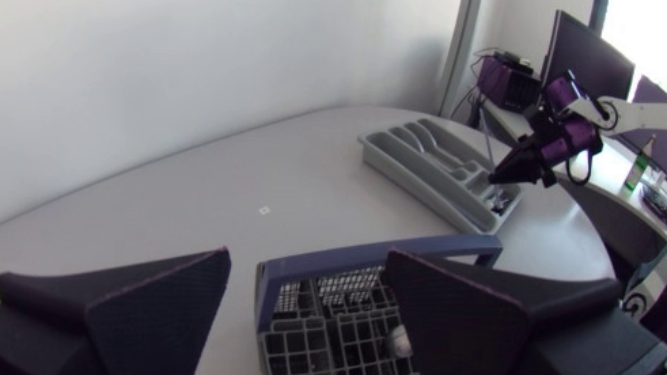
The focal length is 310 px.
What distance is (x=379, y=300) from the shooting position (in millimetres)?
299

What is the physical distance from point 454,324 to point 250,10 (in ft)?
2.296

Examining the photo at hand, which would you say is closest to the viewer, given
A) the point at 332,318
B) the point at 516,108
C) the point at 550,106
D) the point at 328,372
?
the point at 328,372

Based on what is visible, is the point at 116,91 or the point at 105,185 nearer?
the point at 116,91

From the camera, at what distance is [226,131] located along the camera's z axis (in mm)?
718

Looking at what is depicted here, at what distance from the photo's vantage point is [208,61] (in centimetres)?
58.4

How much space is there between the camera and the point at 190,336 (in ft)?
0.234

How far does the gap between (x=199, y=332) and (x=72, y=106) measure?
1.914 ft

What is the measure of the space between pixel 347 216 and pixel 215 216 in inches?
9.23

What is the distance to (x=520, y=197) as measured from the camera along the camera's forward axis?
64.7 centimetres

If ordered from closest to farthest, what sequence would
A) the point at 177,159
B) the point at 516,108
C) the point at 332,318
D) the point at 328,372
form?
the point at 328,372 → the point at 332,318 → the point at 177,159 → the point at 516,108

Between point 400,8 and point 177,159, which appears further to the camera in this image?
point 400,8

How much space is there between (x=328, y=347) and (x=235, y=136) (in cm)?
59.3

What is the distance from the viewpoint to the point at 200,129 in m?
0.661

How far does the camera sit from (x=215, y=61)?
1.953 feet

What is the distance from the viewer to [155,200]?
504 millimetres

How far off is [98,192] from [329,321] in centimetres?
52.8

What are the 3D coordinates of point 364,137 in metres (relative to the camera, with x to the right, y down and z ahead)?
(0.071, -0.110, 0.680)

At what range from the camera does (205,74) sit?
0.595 metres

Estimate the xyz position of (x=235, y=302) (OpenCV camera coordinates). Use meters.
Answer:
(-0.131, 0.158, 0.385)

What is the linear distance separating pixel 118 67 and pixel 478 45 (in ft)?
6.255

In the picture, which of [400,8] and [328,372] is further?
[400,8]

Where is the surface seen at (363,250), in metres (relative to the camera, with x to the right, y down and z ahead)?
(0.021, 0.044, 0.212)
